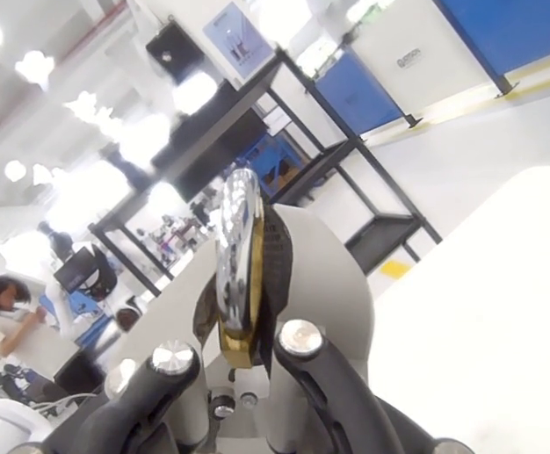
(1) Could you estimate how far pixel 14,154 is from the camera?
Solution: Around 511 centimeters.
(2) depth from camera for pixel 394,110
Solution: Looks like 408 centimeters.
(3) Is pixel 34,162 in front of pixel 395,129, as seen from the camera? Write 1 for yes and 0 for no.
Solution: 0
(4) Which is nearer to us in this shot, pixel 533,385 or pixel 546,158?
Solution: It's pixel 533,385.
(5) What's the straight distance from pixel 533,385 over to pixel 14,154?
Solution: About 599 centimeters.
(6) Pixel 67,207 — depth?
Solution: 525 centimeters or so.
